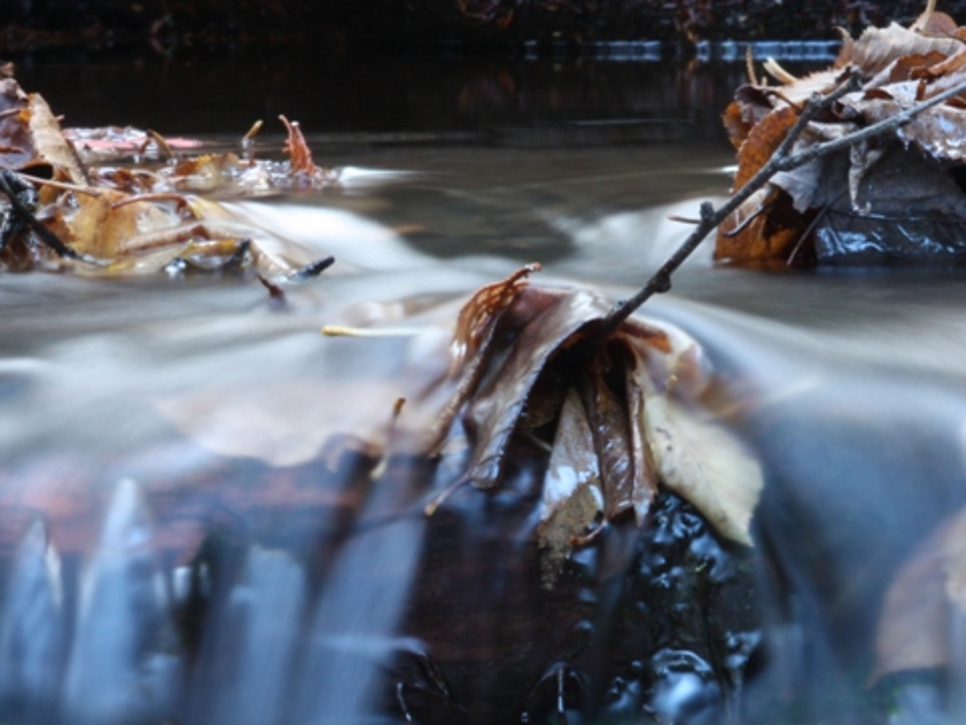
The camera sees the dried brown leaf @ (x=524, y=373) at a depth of 100.1 cm.
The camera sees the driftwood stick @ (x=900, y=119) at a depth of 105.1 cm.
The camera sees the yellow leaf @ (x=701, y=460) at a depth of 98.2 cm.
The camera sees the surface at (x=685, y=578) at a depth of 95.6 cm.
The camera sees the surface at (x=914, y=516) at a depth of 99.5 cm.
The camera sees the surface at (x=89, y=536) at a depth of 97.1 cm.
